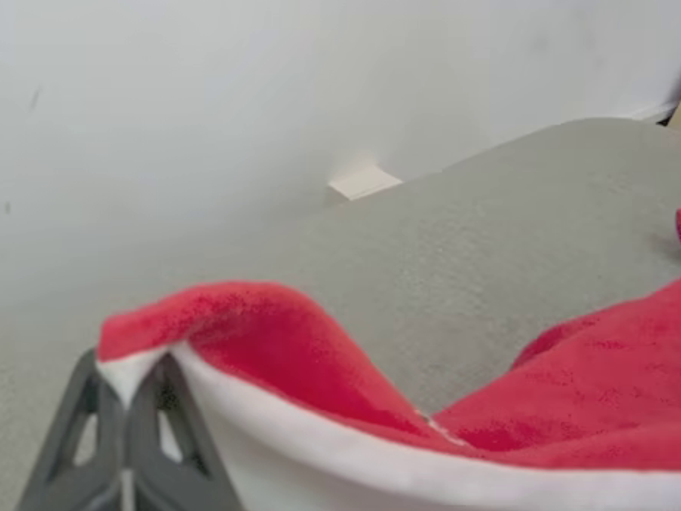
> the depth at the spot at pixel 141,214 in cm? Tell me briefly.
Along the camera's viewing axis, the spot at pixel 141,214 is 53.8 cm out.
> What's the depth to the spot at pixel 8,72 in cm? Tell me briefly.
The z-distance from the camera to the spot at pixel 8,72 is 39.4 cm.
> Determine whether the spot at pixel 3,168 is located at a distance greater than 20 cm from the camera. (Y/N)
Y
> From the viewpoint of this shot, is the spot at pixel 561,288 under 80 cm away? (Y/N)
Y
